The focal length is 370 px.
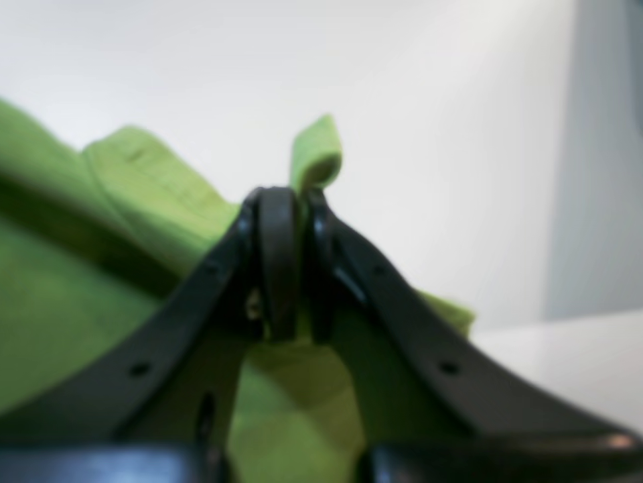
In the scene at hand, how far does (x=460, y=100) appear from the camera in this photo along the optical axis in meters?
0.270

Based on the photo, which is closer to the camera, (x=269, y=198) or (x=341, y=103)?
(x=269, y=198)

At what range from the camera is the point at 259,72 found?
227 mm

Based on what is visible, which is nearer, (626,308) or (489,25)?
(626,308)

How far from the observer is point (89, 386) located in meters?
0.051

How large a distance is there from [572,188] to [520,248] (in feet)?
0.245

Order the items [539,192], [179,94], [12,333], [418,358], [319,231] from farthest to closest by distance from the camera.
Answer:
1. [539,192]
2. [179,94]
3. [12,333]
4. [319,231]
5. [418,358]

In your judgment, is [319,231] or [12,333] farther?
[12,333]

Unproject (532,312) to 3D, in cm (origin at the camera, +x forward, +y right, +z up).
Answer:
(22.1, 12.2, -4.2)

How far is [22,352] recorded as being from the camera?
5.18 inches

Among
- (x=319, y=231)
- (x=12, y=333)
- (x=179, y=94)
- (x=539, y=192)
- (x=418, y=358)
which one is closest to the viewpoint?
(x=418, y=358)

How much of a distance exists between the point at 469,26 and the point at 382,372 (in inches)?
12.65

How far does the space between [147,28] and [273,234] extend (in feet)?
0.660

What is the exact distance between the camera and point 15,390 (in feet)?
0.418

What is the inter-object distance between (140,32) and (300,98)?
103mm

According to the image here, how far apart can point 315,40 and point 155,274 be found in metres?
0.192

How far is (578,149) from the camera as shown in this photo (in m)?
0.286

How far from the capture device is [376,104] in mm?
246

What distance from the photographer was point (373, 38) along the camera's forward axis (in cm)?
26.6

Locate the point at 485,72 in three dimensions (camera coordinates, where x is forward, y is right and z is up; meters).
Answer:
(0.289, 0.125, 0.129)

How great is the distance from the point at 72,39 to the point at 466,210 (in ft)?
0.831

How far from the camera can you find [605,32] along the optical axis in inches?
14.07

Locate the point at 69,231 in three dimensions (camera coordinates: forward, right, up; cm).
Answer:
(14.6, -10.5, 0.4)
